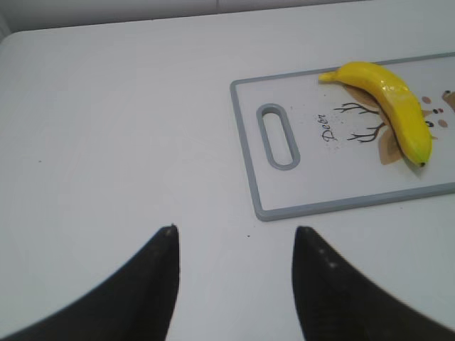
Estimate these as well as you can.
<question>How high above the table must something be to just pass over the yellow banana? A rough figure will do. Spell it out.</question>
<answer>Thirty-eight millimetres</answer>
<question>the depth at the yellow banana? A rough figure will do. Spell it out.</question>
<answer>Four hundred thirty-one millimetres</answer>
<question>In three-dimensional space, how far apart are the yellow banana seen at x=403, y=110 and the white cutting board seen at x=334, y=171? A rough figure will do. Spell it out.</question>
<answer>One hundred sixteen millimetres</answer>
